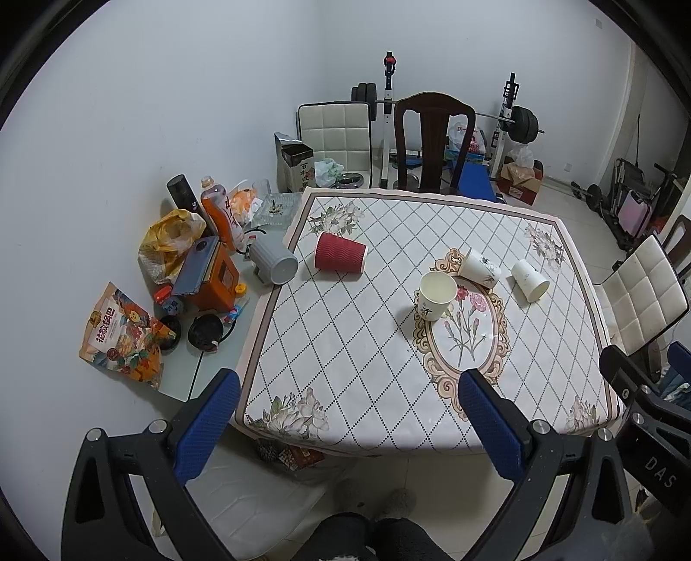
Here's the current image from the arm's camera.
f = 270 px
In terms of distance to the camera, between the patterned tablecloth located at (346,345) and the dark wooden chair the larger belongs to the dark wooden chair.
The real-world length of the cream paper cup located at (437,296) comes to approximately 104 millimeters.
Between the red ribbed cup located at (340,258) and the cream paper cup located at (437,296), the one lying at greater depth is the red ribbed cup.
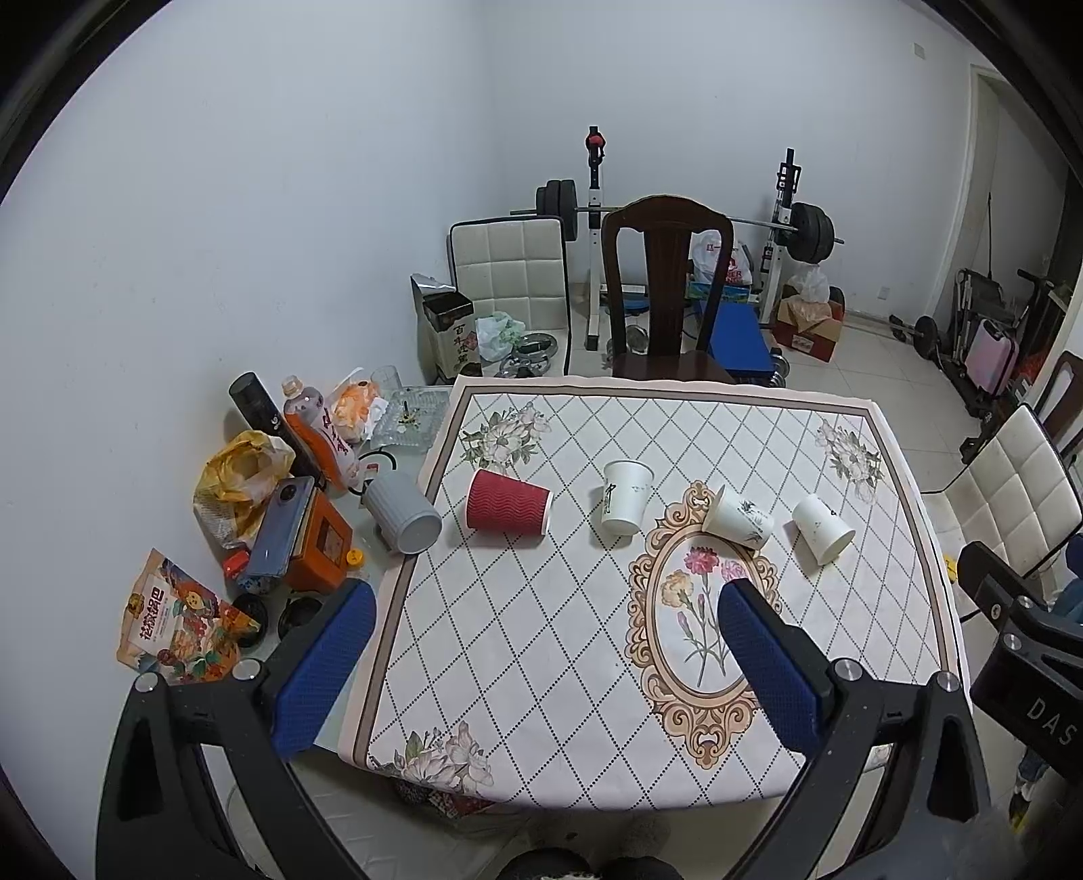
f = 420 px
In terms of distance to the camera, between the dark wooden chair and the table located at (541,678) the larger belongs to the dark wooden chair.
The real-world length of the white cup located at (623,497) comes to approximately 103 millimeters.
